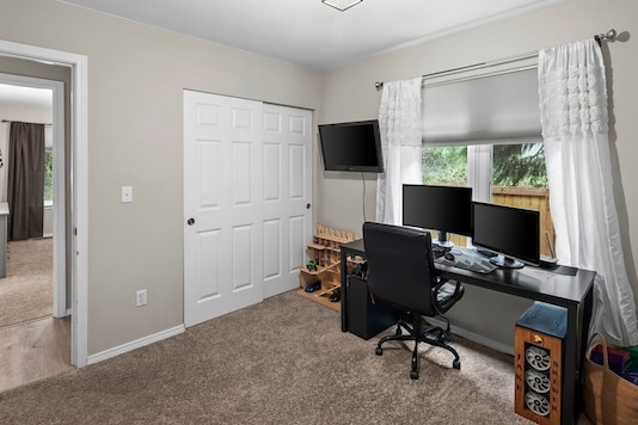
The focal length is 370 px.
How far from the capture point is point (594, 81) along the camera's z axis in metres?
2.04

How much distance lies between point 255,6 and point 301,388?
2456 millimetres

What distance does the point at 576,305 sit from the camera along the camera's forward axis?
5.66ft

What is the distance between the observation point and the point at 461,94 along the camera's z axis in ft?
8.96

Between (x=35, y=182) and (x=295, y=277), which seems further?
(x=35, y=182)

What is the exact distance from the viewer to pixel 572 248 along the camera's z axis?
219 cm

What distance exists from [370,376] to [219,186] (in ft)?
6.52

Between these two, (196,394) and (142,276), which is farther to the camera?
(142,276)

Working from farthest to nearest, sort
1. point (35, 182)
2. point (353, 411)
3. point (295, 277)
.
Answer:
1. point (35, 182)
2. point (295, 277)
3. point (353, 411)

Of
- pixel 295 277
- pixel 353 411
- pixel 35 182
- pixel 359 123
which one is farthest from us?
pixel 35 182

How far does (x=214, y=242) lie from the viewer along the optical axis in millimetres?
3295

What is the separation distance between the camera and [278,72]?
3578 mm

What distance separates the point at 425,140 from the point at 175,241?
7.27 ft

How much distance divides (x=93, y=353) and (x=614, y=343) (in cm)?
333

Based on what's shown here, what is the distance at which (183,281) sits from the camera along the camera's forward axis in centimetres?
310

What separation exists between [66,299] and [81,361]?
3.97ft

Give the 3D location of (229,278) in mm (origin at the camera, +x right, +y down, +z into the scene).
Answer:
(-814, 608, 3432)

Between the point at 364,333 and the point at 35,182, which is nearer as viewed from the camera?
the point at 364,333

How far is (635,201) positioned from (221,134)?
3.00m

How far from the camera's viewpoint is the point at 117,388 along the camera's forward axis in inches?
91.5

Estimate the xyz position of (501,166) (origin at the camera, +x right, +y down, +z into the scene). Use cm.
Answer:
(137, -35, 267)

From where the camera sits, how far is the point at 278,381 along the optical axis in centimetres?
236

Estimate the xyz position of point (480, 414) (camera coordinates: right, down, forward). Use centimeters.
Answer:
(89, 111, 200)
